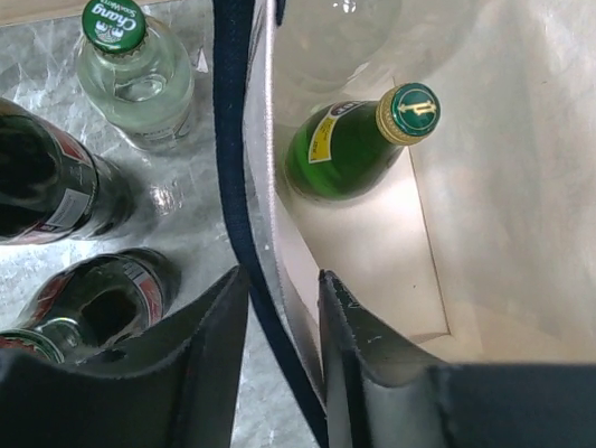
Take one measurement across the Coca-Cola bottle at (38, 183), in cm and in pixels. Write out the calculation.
True span ≈ 5.5 cm
Endpoints: (38, 118), (38, 242)
Span in the image = 242 - 118 = 124 px
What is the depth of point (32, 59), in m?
0.339
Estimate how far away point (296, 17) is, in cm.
21.6
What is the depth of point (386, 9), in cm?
21.7
